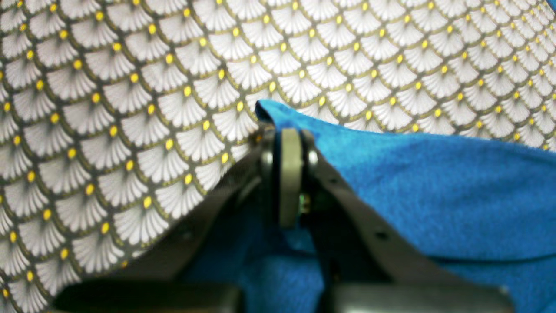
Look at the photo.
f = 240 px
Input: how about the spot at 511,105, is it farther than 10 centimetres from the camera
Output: yes
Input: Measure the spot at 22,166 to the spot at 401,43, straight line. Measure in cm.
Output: 29.7 centimetres
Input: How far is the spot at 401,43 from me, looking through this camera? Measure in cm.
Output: 20.2 centimetres
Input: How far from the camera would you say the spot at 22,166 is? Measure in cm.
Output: 15.2 centimetres
